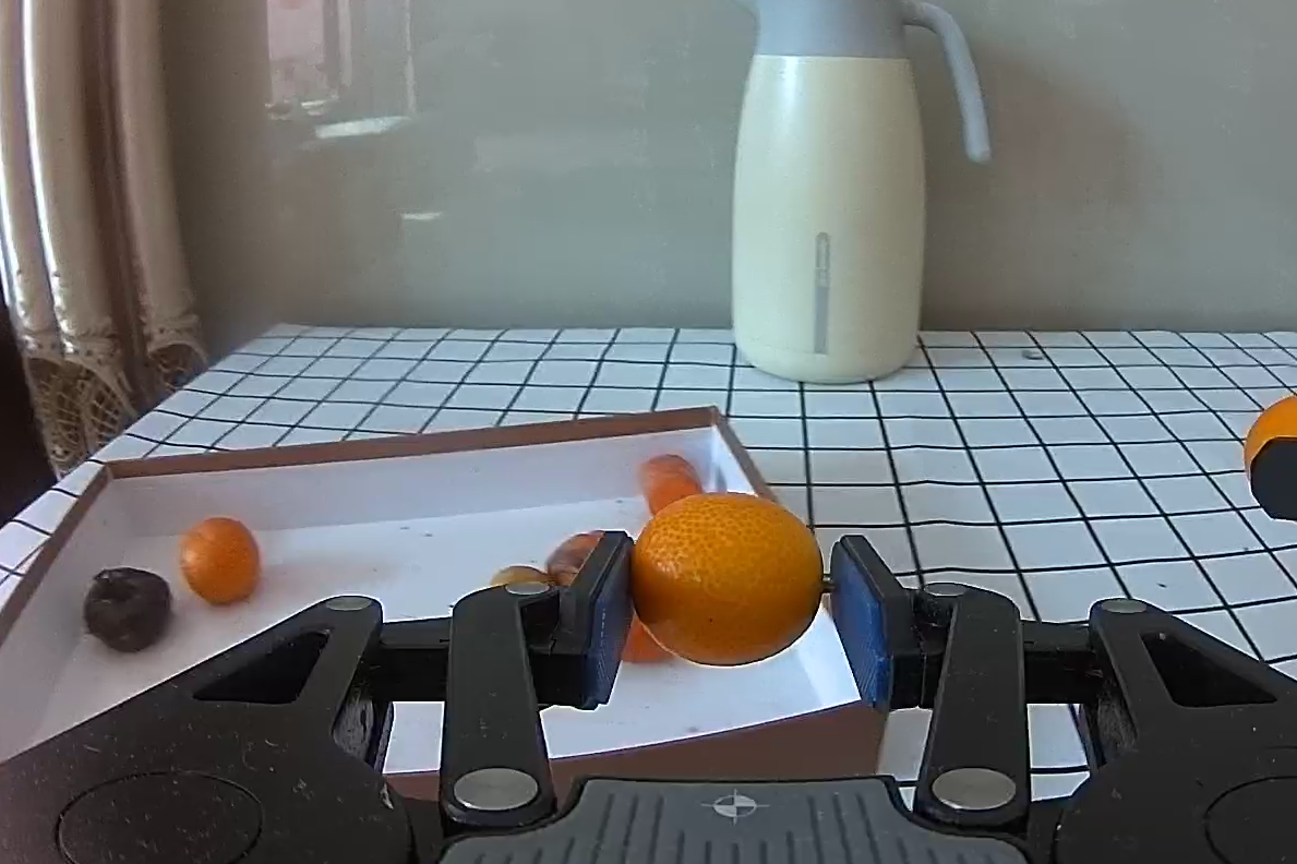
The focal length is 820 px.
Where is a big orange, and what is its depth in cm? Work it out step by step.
Position in the image: (727, 578)
Edge pixels: (728, 493), (728, 666)
Span in the image = 666 - 493 = 173 px
True span ~ 3.0 cm
Distance = focal length * true span / span in the image = 820 * 3.0 / 173 = 14.2 cm
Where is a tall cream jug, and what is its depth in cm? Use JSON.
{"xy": [830, 194], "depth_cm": 50.0}
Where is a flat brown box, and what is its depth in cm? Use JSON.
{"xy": [410, 447], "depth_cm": 37.4}
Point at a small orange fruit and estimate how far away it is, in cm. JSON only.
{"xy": [219, 560], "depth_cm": 29.7}
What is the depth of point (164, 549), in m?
0.34
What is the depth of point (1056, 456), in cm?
44.8
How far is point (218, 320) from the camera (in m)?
0.69
